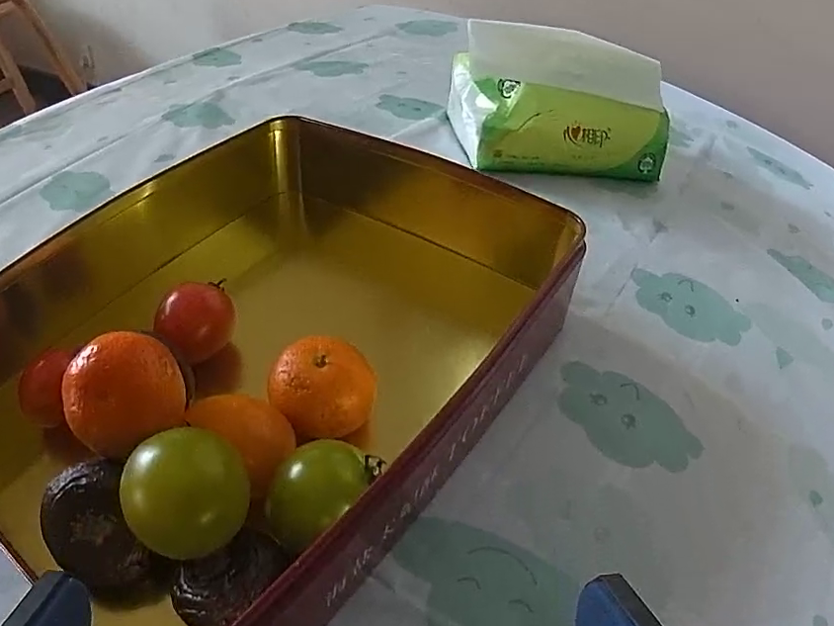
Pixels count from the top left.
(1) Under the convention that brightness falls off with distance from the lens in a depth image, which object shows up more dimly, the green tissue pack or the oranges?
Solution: the green tissue pack
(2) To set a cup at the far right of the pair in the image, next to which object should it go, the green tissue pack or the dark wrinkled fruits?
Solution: the green tissue pack
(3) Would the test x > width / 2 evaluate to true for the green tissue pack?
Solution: yes
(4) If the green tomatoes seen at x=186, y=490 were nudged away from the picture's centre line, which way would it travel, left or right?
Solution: left
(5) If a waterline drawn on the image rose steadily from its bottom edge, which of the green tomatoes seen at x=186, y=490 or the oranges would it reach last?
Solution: the oranges
